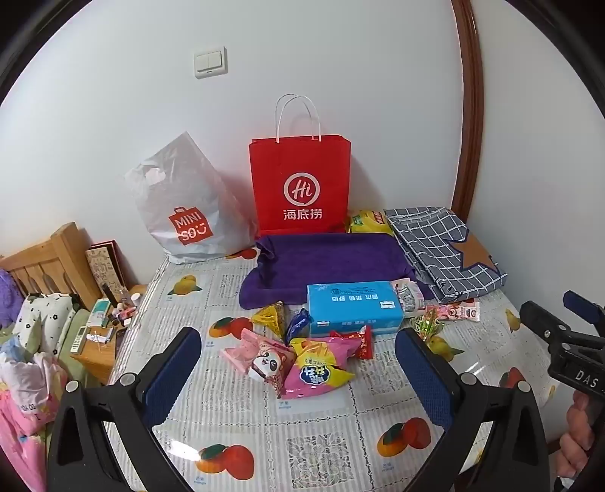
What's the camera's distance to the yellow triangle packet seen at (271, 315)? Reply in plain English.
Roughly 0.355 m.
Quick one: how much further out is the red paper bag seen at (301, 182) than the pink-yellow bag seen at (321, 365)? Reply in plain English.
Roughly 0.238 m farther from the camera.
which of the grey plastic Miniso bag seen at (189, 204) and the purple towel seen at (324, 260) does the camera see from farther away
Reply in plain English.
The purple towel is further away.
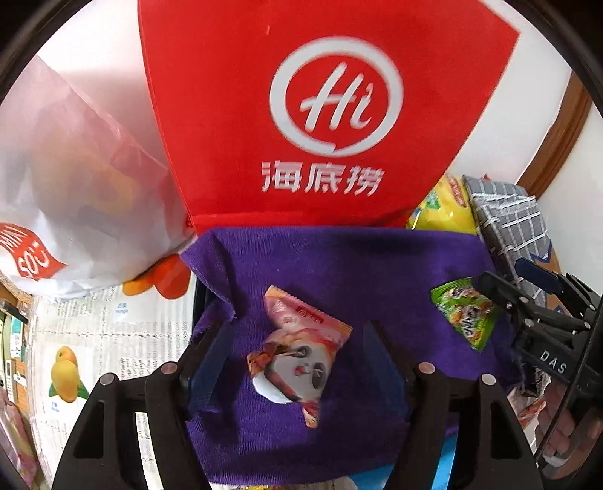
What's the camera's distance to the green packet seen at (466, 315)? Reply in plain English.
Roughly 0.181 m.
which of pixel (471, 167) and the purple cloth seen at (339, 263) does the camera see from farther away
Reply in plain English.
Pixel (471, 167) is further away.
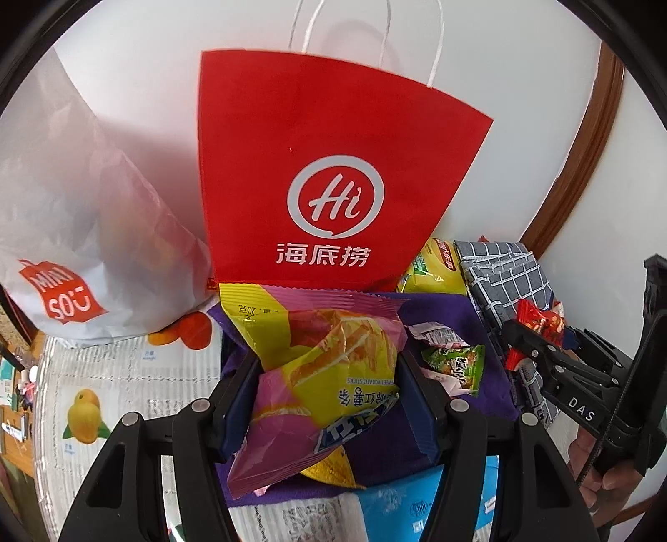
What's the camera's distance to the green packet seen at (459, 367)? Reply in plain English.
Roughly 0.258 m.
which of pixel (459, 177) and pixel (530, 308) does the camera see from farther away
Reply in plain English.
Pixel (459, 177) is further away.
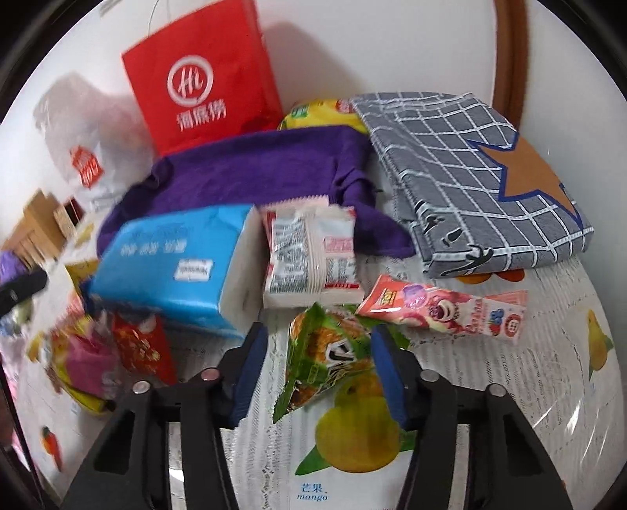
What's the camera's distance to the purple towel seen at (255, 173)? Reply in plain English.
Roughly 0.293 m.
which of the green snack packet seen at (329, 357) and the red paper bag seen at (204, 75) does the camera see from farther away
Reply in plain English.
The red paper bag is further away.
